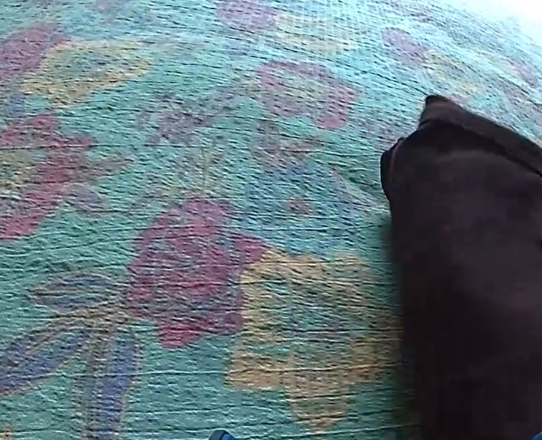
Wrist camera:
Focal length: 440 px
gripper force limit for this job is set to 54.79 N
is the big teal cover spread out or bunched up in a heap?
spread out
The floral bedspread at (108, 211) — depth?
around 17.4 centimetres
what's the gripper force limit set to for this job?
the gripper force limit is set to 54.79 N.
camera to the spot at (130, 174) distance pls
around 19.0 centimetres
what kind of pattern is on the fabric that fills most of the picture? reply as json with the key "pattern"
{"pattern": "floral"}
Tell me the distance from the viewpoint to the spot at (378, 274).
around 19.4 centimetres
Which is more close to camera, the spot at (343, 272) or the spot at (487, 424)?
the spot at (487, 424)
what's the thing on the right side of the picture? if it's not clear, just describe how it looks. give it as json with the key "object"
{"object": "dark brownish-black piece of cloth"}
